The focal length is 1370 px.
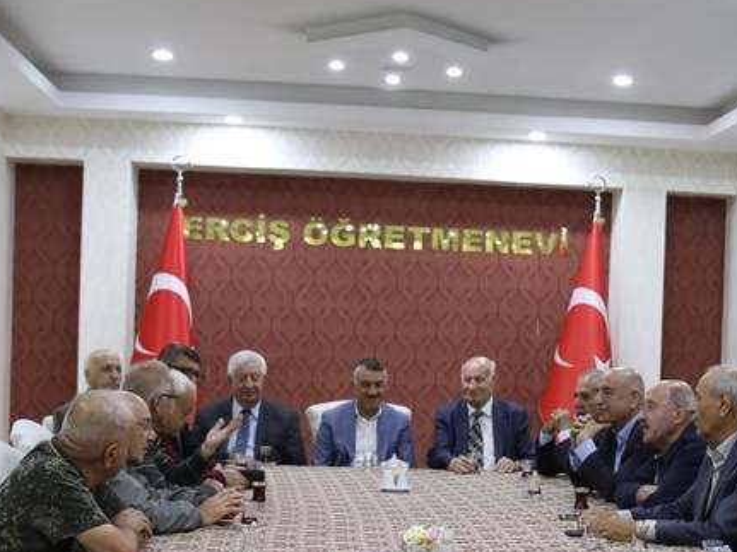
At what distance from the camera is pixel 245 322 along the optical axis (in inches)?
401

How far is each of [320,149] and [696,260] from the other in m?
2.96

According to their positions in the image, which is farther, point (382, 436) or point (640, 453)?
point (382, 436)

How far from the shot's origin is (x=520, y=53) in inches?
319

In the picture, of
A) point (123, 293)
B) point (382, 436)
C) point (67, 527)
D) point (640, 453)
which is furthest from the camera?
point (123, 293)

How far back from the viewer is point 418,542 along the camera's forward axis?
3735mm

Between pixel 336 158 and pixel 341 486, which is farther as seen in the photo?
pixel 336 158

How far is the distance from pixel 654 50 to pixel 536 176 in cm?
218

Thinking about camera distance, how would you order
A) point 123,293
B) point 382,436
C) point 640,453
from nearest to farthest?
1. point 640,453
2. point 382,436
3. point 123,293

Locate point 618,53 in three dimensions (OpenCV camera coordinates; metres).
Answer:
(1.44, -1.27, 7.97)

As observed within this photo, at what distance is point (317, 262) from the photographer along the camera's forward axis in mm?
10248

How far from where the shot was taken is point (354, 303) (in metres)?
10.2

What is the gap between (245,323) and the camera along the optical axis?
10.2 metres

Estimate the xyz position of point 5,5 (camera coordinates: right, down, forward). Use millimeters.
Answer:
(-1895, -1405, 7634)

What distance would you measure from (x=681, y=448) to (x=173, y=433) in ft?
7.00

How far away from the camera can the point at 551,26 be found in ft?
24.3

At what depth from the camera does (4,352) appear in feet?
32.7

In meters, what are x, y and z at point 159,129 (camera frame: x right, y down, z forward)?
(-1.43, -1.00, 9.85)

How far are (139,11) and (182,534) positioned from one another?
12.9 ft

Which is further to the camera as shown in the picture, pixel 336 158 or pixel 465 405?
pixel 336 158

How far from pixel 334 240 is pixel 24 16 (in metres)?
3.11

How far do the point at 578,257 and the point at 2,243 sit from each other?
4129 mm

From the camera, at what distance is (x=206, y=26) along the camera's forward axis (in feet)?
25.7
